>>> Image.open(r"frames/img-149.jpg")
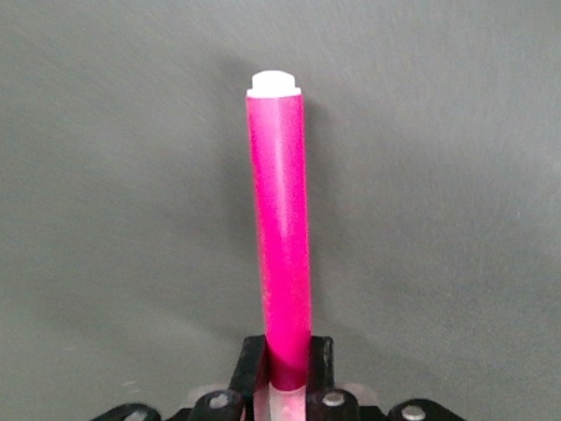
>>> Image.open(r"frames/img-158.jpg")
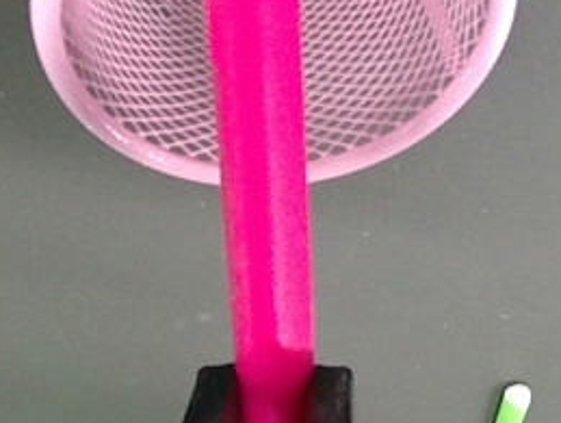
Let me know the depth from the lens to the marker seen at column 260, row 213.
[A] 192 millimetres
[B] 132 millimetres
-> B
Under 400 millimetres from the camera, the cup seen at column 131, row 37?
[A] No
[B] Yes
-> B
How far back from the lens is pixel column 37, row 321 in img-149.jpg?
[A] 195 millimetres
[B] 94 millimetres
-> A
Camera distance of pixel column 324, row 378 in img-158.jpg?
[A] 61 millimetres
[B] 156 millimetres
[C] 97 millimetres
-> B
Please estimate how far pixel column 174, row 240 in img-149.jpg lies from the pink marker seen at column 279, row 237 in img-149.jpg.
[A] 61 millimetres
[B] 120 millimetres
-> A
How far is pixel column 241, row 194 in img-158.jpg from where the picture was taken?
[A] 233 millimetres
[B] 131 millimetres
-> B
